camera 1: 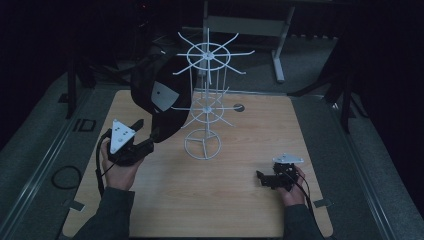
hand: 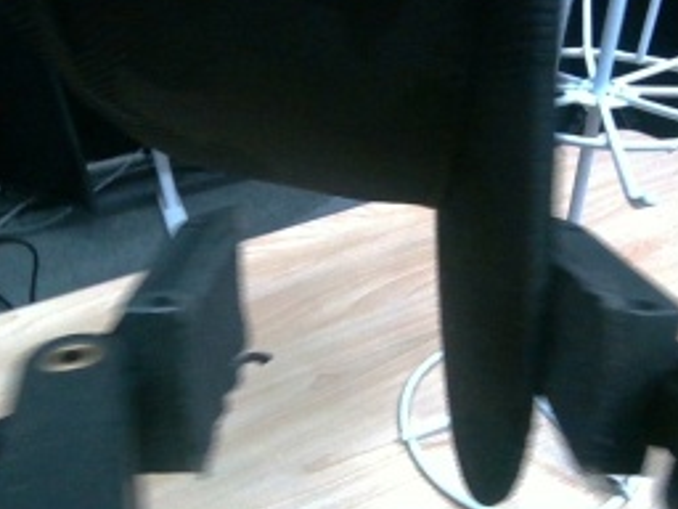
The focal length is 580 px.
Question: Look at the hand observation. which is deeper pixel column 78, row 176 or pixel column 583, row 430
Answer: pixel column 78, row 176

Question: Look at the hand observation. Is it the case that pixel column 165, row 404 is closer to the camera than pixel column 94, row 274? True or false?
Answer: true

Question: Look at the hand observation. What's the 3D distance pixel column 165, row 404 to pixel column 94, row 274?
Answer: 160.8 centimeters

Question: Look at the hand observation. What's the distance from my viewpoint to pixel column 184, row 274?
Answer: 8.4 centimeters

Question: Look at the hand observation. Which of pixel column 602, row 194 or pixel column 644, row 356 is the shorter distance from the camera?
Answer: pixel column 644, row 356

